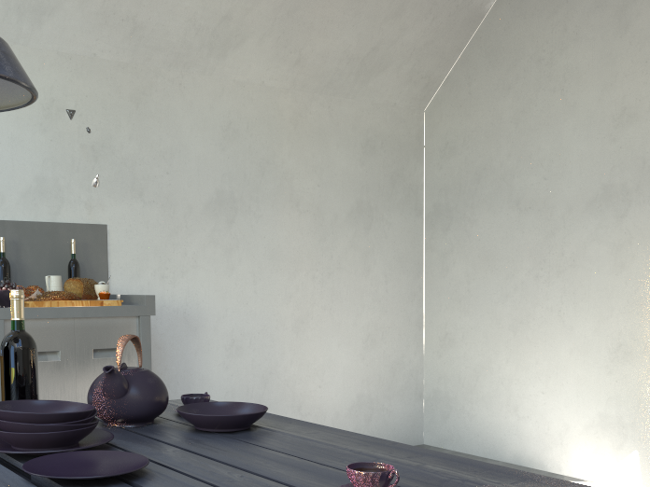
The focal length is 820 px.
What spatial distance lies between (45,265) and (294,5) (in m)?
2.03

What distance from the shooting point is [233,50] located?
481cm

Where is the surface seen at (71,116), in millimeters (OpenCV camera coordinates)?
(-1324, -668, 4307)

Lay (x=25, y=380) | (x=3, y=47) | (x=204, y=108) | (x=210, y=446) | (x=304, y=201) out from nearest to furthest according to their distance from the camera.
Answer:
(x=3, y=47), (x=210, y=446), (x=25, y=380), (x=204, y=108), (x=304, y=201)

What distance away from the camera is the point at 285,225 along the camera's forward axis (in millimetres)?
5145

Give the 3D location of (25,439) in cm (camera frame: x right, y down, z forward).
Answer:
(-61, 40, 159)

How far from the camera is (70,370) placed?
367 centimetres

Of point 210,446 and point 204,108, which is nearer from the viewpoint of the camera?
point 210,446

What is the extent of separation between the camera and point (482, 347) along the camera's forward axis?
5.44m

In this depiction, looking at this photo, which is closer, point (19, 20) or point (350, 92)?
point (19, 20)

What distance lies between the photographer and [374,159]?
5.63m

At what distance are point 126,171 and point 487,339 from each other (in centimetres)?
255

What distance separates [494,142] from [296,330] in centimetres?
176

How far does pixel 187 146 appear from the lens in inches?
187

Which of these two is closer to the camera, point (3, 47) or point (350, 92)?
point (3, 47)

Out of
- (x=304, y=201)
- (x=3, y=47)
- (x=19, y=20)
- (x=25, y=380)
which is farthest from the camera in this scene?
(x=304, y=201)

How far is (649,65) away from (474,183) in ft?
4.24

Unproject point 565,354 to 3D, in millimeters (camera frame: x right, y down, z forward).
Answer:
(1423, 665, 4952)

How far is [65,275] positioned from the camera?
13.9 ft

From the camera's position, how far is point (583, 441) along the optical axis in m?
4.83

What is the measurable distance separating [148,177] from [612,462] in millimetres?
3061

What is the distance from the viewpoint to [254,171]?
5.02 meters

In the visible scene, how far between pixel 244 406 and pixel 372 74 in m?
3.72
